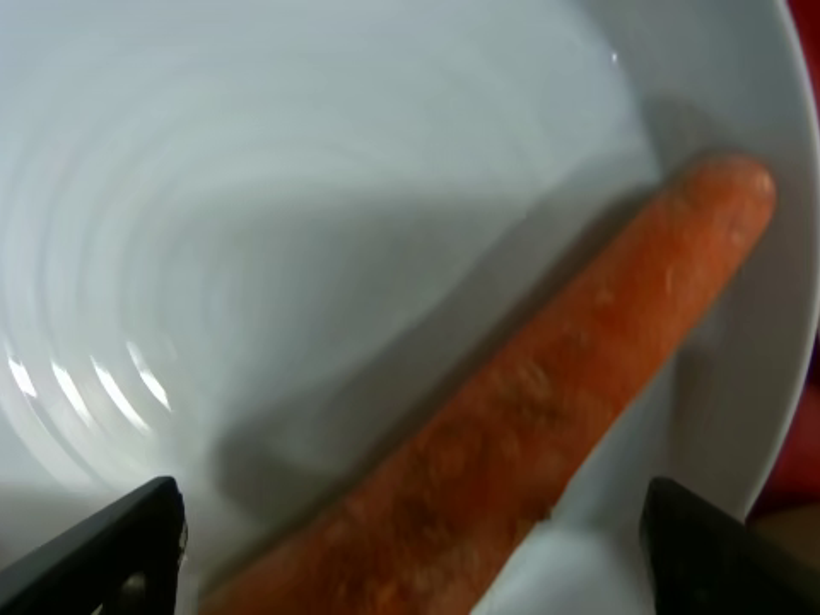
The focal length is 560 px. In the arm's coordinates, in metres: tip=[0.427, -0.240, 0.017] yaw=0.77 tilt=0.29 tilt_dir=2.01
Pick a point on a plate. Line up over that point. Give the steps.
Plate: pixel (233, 205)
Going straight down, the gripper lands at: (413, 505)
Error right in the image: about -0.032 m
Error up in the image: about 0.050 m
Image right, in the arm's axes = (cos(yaw), sin(yaw)) = (cos(0.77), sin(0.77)) = (0.718, 0.696)
Image up, in the arm's axes = (-sin(yaw), cos(yaw)) = (-0.696, 0.718)
Move = error right * image right + error up * image up = -0.032 * (0.718, 0.696) + 0.050 * (-0.696, 0.718) = (-0.058, 0.014) m
Target = tip + move = (0.427, -0.240) + (-0.058, 0.014) = (0.369, -0.226) m
Distance to move = sqrt((-0.058)^2 + 0.014^2) = 0.060 m
Lined up before the move (within 0.02 m)? 0.060 >= 0.02, so no
